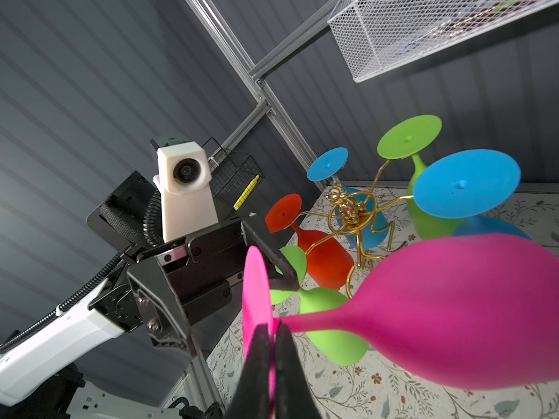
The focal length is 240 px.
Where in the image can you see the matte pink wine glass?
[459, 311]

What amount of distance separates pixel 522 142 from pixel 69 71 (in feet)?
3.21

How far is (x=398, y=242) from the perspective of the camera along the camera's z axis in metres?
0.58

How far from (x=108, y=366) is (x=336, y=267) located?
2.271 feet

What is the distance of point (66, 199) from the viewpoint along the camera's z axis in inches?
22.04

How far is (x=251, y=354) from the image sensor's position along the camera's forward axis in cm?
7.7

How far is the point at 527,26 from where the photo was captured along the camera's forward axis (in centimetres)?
34.0

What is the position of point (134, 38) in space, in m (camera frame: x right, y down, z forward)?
(-0.382, -0.421, 0.599)

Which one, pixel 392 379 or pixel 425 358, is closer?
pixel 425 358

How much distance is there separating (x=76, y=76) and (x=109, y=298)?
56.6 centimetres

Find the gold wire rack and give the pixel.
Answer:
(349,217)

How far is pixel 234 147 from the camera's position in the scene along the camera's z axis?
0.75 metres

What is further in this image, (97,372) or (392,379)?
(97,372)

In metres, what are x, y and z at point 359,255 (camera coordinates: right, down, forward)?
(0.105, 0.056, 0.313)

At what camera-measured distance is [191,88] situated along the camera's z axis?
2.255 ft

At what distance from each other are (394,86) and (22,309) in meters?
0.98

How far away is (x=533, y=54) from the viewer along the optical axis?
1.177 ft

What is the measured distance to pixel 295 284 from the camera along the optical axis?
0.559ft

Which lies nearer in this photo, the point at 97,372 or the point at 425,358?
the point at 425,358
